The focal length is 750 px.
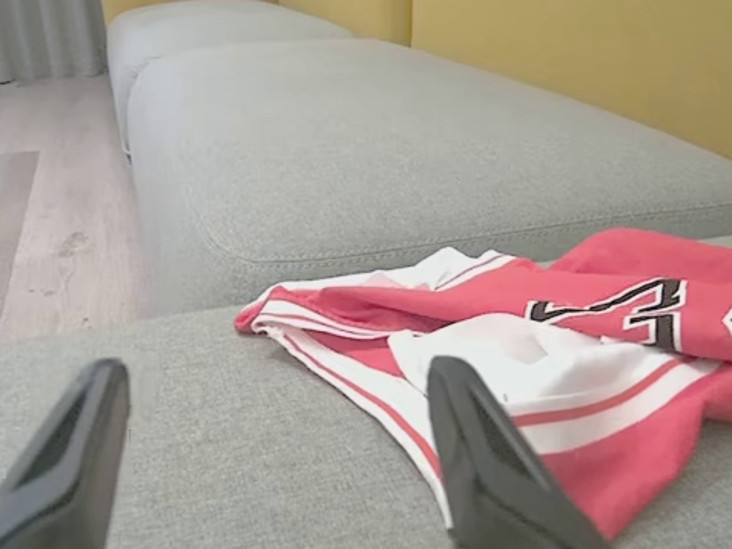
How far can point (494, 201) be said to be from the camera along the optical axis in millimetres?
665

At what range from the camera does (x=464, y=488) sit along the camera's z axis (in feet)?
0.294

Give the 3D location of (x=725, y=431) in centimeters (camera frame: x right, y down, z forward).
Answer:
(13.5, 6.0, 29.4)

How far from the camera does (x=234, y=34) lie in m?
1.715

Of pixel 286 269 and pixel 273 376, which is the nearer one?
pixel 273 376

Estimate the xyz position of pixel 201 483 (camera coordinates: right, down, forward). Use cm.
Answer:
(-6.0, 7.7, 26.6)

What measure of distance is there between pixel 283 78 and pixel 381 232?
55.7 cm

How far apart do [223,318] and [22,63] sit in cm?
344.5

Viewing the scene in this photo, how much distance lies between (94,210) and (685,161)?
131.9cm

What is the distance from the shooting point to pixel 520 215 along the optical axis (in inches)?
25.91

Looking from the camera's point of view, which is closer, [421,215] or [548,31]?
[421,215]

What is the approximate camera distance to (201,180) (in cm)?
75.5

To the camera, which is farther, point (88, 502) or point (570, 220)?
point (570, 220)

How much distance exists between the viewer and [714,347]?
303 millimetres

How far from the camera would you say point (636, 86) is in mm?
999

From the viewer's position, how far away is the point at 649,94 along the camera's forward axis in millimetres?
978

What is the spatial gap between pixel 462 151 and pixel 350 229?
0.177m

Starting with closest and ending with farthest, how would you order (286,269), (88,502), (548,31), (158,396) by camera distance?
(88,502)
(158,396)
(286,269)
(548,31)

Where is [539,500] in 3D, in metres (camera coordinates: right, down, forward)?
(0.019, 0.024, 0.082)

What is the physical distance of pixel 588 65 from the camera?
1.087 m

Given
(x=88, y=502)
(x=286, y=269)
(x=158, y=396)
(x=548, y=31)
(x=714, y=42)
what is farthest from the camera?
(x=548, y=31)

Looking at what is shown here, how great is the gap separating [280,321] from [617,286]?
16.0cm

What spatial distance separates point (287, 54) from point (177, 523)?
1182mm
